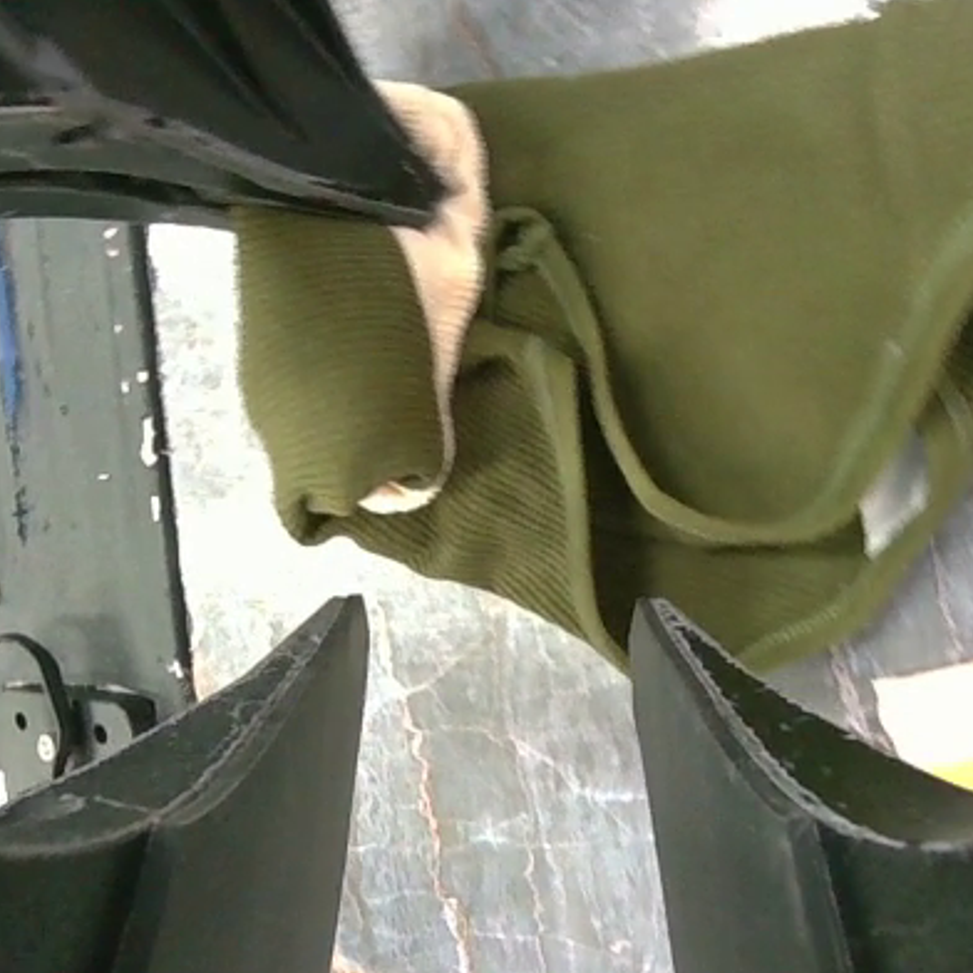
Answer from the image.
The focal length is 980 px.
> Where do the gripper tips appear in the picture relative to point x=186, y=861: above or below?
above
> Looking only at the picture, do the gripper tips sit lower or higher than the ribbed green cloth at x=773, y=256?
lower
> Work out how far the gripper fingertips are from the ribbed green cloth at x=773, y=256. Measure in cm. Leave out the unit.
8.1
